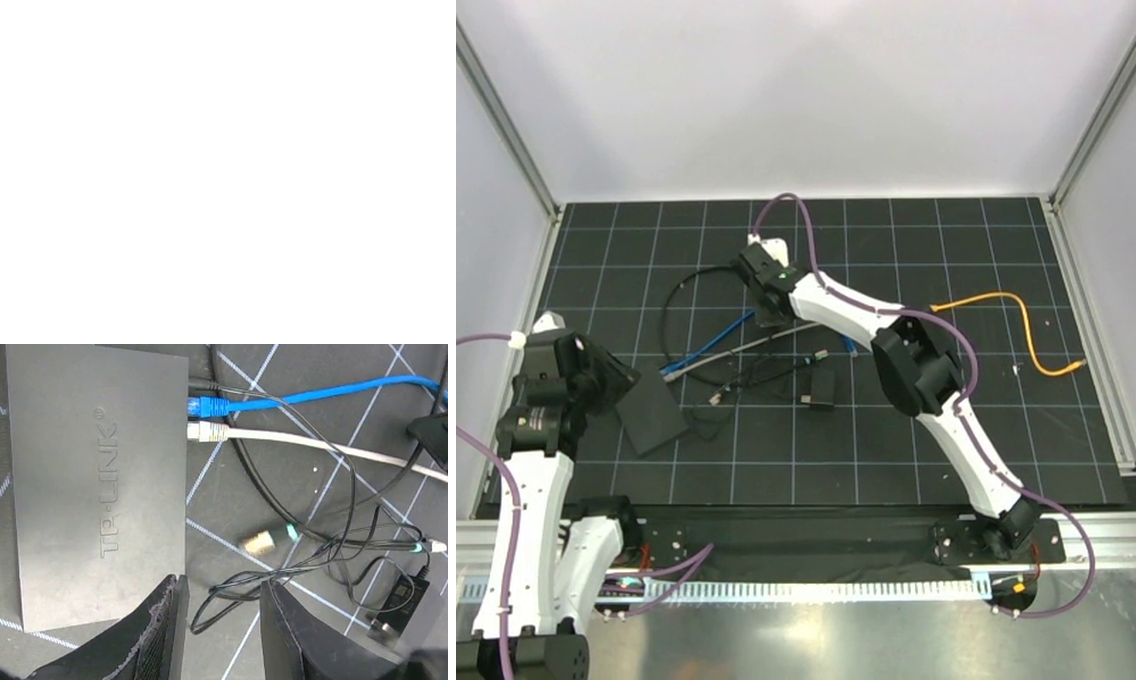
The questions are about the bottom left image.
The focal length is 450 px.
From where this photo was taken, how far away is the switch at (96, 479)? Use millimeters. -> The switch at (96, 479) sits about 252 mm away.
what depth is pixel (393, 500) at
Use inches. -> I'd say 16.3 in.
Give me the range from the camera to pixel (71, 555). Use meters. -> The depth is 0.252 m.
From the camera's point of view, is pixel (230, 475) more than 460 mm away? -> no
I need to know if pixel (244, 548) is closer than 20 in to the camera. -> yes
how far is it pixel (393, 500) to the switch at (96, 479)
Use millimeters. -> Best guess: 280 mm.
